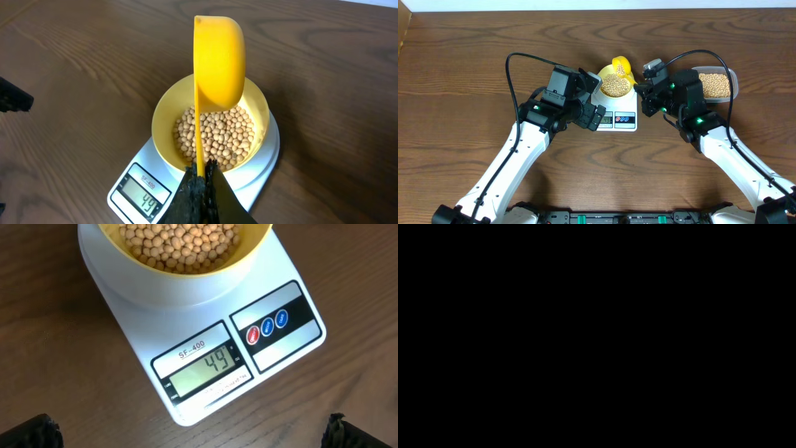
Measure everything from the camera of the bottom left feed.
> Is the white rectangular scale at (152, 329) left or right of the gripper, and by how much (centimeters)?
To line the gripper up with the white rectangular scale at (152, 329), it needs to move 3.3 centimeters left.
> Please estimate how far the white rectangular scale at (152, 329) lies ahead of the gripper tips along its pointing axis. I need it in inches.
The remaining forward travel before the fingers are even with the white rectangular scale at (152, 329) is 5.3 inches.
